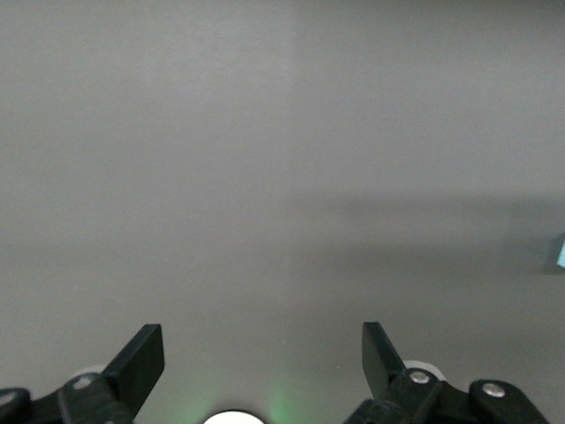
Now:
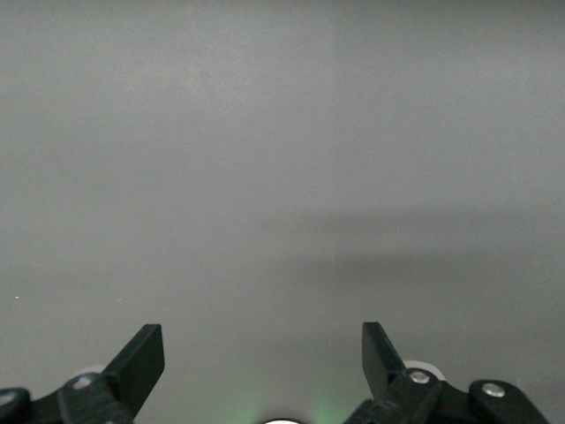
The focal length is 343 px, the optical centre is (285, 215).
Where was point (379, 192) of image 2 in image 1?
[335, 193]
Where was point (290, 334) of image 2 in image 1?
[245, 328]
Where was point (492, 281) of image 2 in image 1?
[445, 286]
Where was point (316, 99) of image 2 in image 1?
[273, 96]
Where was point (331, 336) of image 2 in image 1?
[285, 332]
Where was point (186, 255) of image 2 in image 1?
[142, 247]
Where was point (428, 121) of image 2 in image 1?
[387, 124]
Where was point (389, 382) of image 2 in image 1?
on the gripper
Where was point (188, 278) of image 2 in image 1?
[144, 270]
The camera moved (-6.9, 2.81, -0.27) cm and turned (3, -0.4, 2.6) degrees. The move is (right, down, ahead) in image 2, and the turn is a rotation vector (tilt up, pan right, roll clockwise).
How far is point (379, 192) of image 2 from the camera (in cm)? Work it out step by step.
Same point in image 1: (335, 193)
Lens distortion: small
With the camera's turn undone = (335, 193) rotated by (-3, 0.4, -2.6) degrees = (337, 209)
Shift in x = 337 − 379 = -42 px
Pixels from centre = 337 − 285 = 52 px
Depth = (focal length × move right − pixels from centre × move ahead) / shift = (343 × (-6.9) − 52 × (-0.27)) / (-42) = (-2366.7 − (-14.04)) / (-42) = -2352.66 / (-42) = 56.0 cm
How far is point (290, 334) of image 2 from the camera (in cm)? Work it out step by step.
Same point in image 1: (245, 328)
Lens distortion: small
With the camera's turn undone = (245, 328) rotated by (-3, 0.4, -2.6) degrees = (252, 350)
Shift in x = 252 − 290 = -38 px
Pixels from centre = 252 − 285 = -33 px
Depth = (focal length × move right − pixels from centre × move ahead) / shift = (343 × (-6.9) − (-33) × (-0.27)) / (-38) = (-2366.7 − 8.91) / (-38) = -2375.61 / (-38) = 62.5 cm
